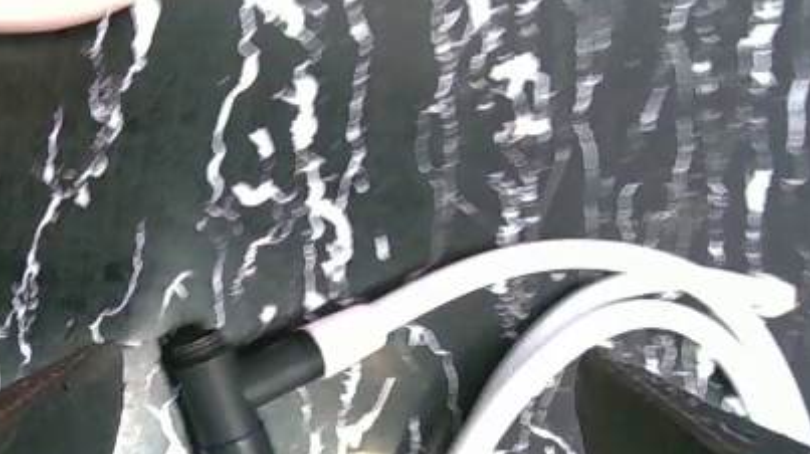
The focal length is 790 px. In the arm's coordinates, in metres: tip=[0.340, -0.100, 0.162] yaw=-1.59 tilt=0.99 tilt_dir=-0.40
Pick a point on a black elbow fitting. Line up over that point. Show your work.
Black elbow fitting: pixel (226, 384)
Spot straight below the gripper: (136, 315)
Error right in the picture ≈ 0.026 m
Error up in the picture ≈ -0.024 m
Picture right, in the arm's axes = (cos(yaw), sin(yaw)) = (cos(-1.59), sin(-1.59)) = (-0.019, -1.000)
Picture up, in the arm's axes = (-sin(yaw), cos(yaw)) = (1.000, -0.019)
Move = error right × picture right + error up × picture up = 0.026 × (-0.019, -1.000) + (-0.024) × (1.000, -0.019) = (-0.024, -0.026) m
Target = tip + move = (0.340, -0.100) + (-0.024, -0.026) = (0.316, -0.126) m
Length of the move = √((-0.024)² + (-0.026)²) = 0.035 m
Already lined up (within 0.02 m)? 0.035 ≥ 0.02, so no
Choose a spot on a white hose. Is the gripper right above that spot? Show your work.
White hose: pixel (616, 308)
Spot straight below the gripper: (136, 315)
Error right in the picture ≈ 0.229 m
Error up in the picture ≈ 0.000 m
Picture right, in the arm's axes = (cos(yaw), sin(yaw)) = (cos(-1.59), sin(-1.59)) = (-0.019, -1.000)
Picture up, in the arm's axes = (-sin(yaw), cos(yaw)) = (1.000, -0.019)
Move = error right × picture right + error up × picture up = 0.229 × (-0.019, -1.000) + 0.000 × (1.000, -0.019) = (-0.004, -0.229) m
Target = tip + move = (0.340, -0.100) + (-0.004, -0.229) = (0.336, -0.329) m
Length of the move = √((-0.004)² + (-0.229)²) = 0.229 m
Lined up (within 0.02 m)? 0.229 ≥ 0.02, so no
